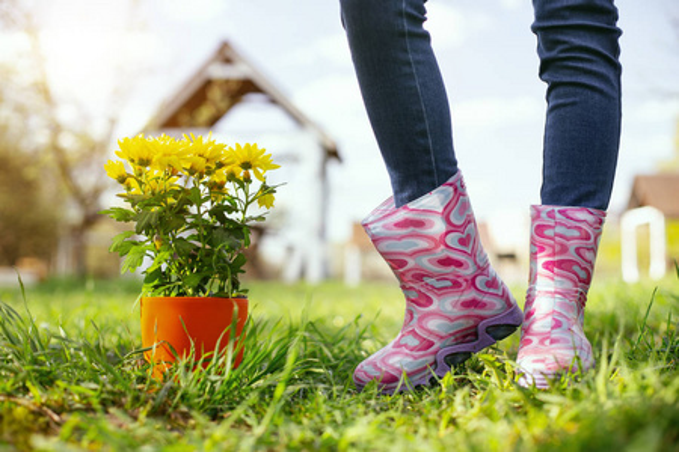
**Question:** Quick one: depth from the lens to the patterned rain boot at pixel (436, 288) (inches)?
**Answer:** 45.8 inches.

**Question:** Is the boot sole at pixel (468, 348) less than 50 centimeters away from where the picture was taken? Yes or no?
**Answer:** No.

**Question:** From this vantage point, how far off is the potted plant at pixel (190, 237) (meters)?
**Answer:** About 1.199 meters from the camera.

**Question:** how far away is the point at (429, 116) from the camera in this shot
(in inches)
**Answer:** It's 44.3 inches away.

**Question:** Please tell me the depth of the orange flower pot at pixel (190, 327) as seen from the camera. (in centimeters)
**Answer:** I'd say 114.8 centimeters.

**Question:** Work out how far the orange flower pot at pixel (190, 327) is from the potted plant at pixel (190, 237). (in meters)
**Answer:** ~0.123 meters

